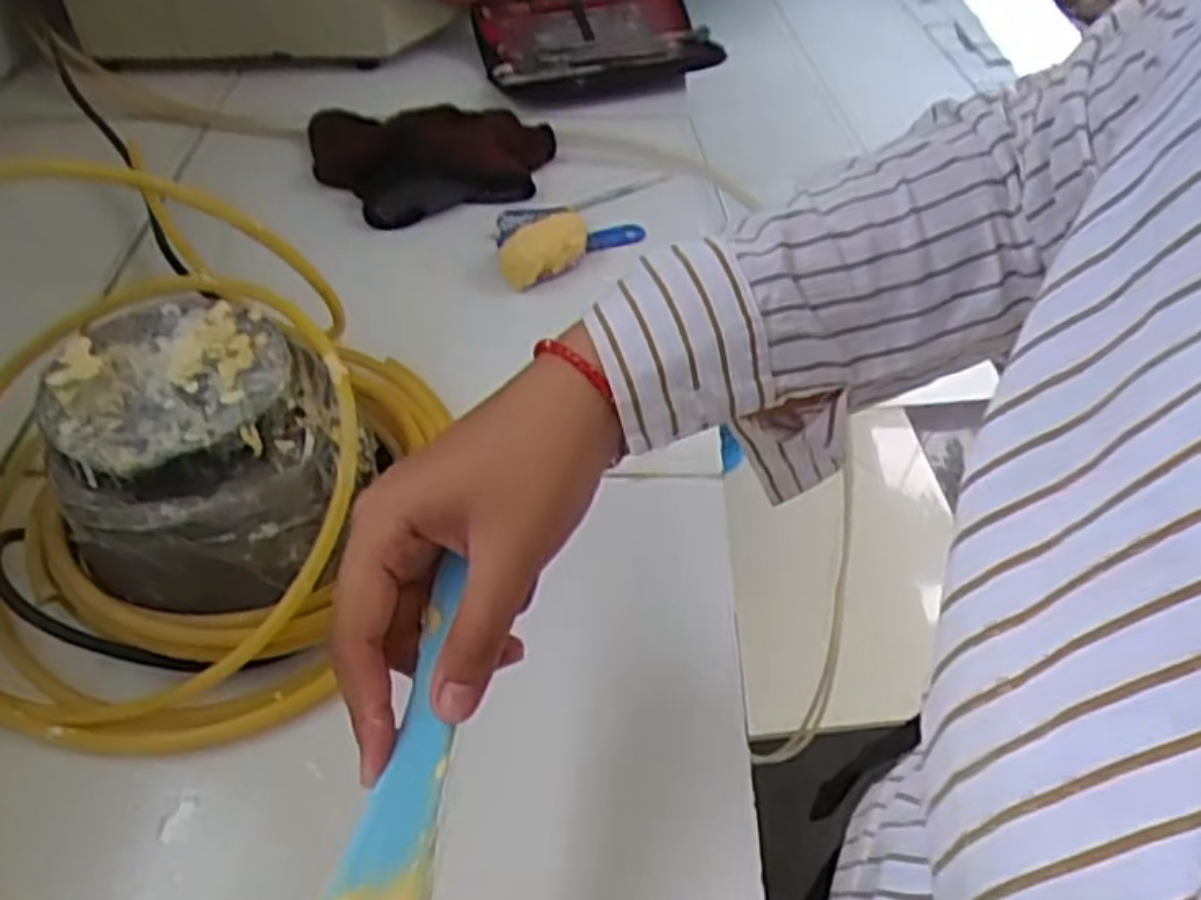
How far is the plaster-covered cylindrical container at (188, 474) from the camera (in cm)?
44.1
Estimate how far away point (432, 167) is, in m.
0.706
